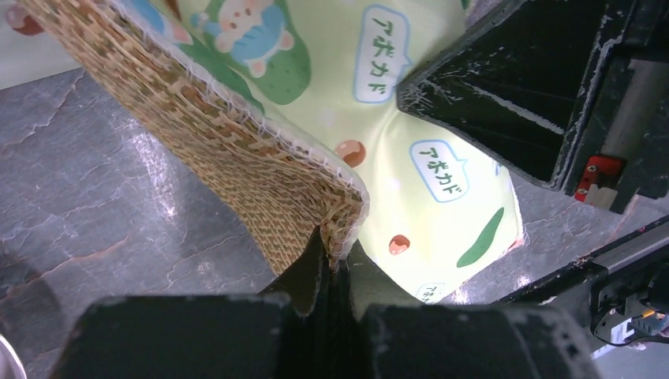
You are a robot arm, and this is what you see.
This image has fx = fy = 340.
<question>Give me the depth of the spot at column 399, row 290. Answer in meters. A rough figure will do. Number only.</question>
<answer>0.08</answer>
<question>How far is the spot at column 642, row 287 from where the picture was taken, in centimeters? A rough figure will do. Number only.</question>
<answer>40</answer>
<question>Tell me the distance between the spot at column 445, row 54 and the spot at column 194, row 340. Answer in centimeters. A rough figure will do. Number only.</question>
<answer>13</answer>
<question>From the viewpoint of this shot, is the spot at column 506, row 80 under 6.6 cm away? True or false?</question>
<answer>false</answer>
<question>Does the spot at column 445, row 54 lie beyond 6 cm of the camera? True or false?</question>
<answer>true</answer>
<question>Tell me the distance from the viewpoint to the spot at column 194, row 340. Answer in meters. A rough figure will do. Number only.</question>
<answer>0.03</answer>
